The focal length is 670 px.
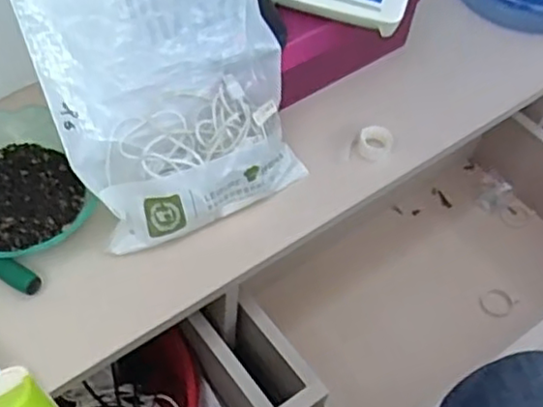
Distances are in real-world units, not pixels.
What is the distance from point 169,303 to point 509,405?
1.117 feet

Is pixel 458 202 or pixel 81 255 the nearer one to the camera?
pixel 81 255

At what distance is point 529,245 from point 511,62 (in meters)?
0.28

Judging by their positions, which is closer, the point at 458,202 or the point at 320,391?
the point at 320,391

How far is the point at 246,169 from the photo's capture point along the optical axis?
0.66m

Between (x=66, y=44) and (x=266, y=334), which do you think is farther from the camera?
(x=266, y=334)

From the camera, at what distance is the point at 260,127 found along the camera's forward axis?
2.186ft

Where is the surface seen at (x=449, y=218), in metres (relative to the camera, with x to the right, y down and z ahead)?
(0.275, 0.024, 1.066)

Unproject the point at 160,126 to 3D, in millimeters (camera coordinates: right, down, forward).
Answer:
(-111, -76, 655)

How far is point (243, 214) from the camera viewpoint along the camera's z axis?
0.71m

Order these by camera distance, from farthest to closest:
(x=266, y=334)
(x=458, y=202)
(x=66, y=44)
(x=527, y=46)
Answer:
(x=458, y=202)
(x=527, y=46)
(x=266, y=334)
(x=66, y=44)

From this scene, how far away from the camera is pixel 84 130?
61.6cm

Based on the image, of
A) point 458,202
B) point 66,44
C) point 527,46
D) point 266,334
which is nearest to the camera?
point 66,44

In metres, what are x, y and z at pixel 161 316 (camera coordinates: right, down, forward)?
(-0.114, 0.116, 0.672)

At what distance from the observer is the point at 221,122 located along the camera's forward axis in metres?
0.66

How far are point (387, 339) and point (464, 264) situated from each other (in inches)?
7.67

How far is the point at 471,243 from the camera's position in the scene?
3.427ft

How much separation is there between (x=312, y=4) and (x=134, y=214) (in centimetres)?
29.6

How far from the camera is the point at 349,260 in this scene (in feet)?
3.20

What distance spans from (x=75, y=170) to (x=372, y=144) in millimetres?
332

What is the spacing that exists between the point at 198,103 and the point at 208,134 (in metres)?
0.03

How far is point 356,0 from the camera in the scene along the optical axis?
0.72 m

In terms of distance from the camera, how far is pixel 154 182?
24.83 inches
